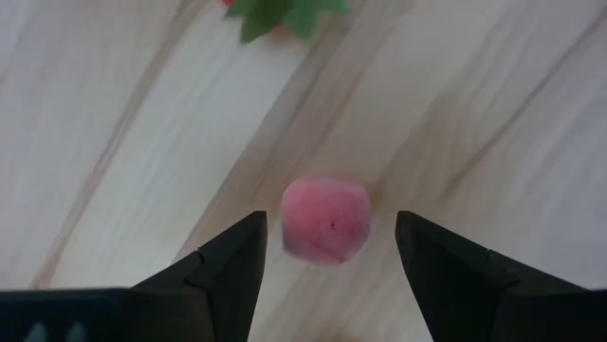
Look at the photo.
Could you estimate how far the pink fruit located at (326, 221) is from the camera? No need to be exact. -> Approx. 10 cm
